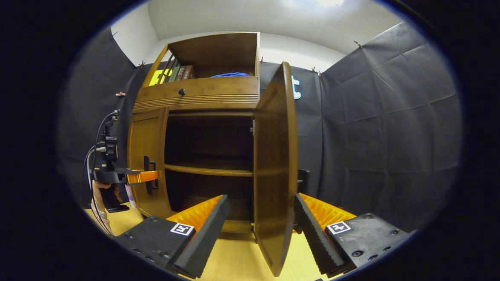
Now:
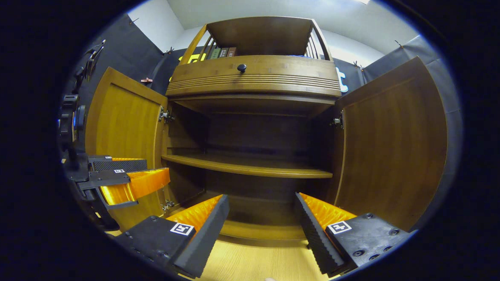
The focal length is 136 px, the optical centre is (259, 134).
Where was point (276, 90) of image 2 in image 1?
[205, 108]
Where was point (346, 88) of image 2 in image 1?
[299, 95]
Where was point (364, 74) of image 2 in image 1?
[321, 79]
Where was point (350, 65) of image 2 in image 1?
[307, 71]
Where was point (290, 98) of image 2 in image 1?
[217, 113]
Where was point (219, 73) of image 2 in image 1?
[167, 96]
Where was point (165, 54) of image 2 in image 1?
[137, 67]
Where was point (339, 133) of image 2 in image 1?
[254, 139]
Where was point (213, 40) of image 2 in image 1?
[174, 57]
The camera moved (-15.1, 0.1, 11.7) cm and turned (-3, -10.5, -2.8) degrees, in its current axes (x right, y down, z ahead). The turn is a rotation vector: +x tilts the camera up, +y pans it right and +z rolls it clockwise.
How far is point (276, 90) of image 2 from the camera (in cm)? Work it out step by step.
Match in image 1: (205, 108)
Lens distortion: too large to triangulate
Depth ≈ 35.0 cm
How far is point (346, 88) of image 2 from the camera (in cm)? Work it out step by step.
Match in image 1: (299, 95)
Lens distortion: too large to triangulate
Depth ≈ 92.5 cm
